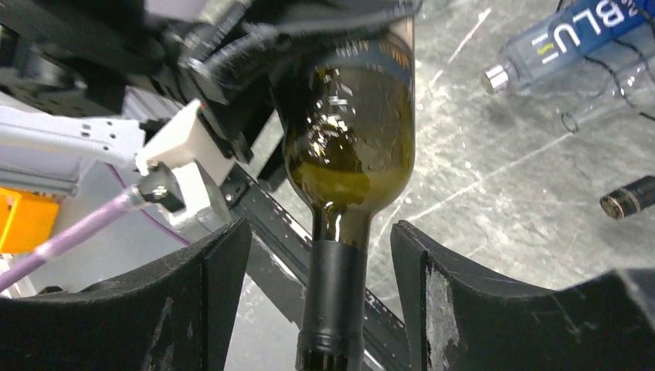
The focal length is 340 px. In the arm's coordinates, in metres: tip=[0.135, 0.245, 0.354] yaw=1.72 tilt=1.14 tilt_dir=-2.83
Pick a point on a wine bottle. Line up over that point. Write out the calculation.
Wine bottle: pixel (347, 104)
Spot straight below the gripper: (331, 228)
Gap right in the picture ≈ 0.009 m
Gap up in the picture ≈ 0.061 m
Picture right, in the arm's axes = (cos(yaw), sin(yaw)) = (cos(1.72), sin(1.72)) = (-0.149, 0.989)
Picture up, in the arm's axes = (-sin(yaw), cos(yaw)) = (-0.989, -0.149)
Move = gap right × picture right + gap up × picture up = 0.009 × (-0.149, 0.989) + 0.061 × (-0.989, -0.149) = (-0.062, 0.000) m
Target = tip + move = (0.135, 0.245) + (-0.062, 0.000) = (0.073, 0.245) m
Length of the move = √((-0.062)² + 0.000²) = 0.062 m
Lined up to begin with (within 0.02 m)? 0.062 ≥ 0.02, so no
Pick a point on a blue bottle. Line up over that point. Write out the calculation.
Blue bottle: pixel (555, 42)
Spot straight below the gripper: (331, 228)
Gap right in the picture ≈ 0.182 m
Gap up in the picture ≈ 0.227 m
Picture right, in the arm's axes = (cos(yaw), sin(yaw)) = (cos(1.72), sin(1.72)) = (-0.149, 0.989)
Picture up, in the arm's axes = (-sin(yaw), cos(yaw)) = (-0.989, -0.149)
Move = gap right × picture right + gap up × picture up = 0.182 × (-0.149, 0.989) + 0.227 × (-0.989, -0.149) = (-0.252, 0.146) m
Target = tip + move = (0.135, 0.245) + (-0.252, 0.146) = (-0.117, 0.391) m
Length of the move = √((-0.252)² + 0.146²) = 0.291 m
Lined up to begin with (within 0.02 m)? 0.291 ≥ 0.02, so no
